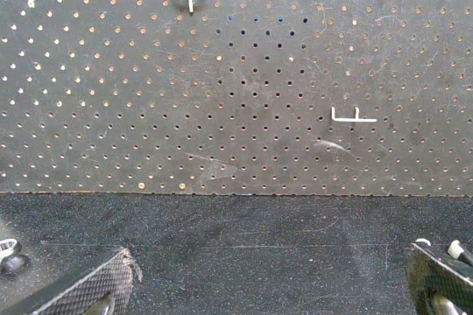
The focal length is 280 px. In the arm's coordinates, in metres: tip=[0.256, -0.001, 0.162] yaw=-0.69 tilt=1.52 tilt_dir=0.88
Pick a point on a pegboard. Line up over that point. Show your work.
Pegboard: at (156, 99)
Spot straight below the gripper: below the image
Offset right in the image ~ -0.130 m
Offset up in the image ~ 0.249 m
Image right, in the arm's axes = (cos(yaw), sin(yaw)) = (cos(-0.69), sin(-0.69)) = (0.771, -0.637)
Image up, in the arm's axes = (-sin(yaw), cos(yaw)) = (0.637, 0.771)
Move = offset right * image right + offset up * image up = -0.130 * (0.771, -0.637) + 0.249 * (0.637, 0.771) = (0.058, 0.275) m
New position = tip + move = (0.256, -0.001) + (0.058, 0.275) = (0.314, 0.274) m
Distance to move = sqrt(0.058**2 + 0.275**2) = 0.281 m
Already lined up (within 0.02 m)? 0.281 >= 0.02, so no
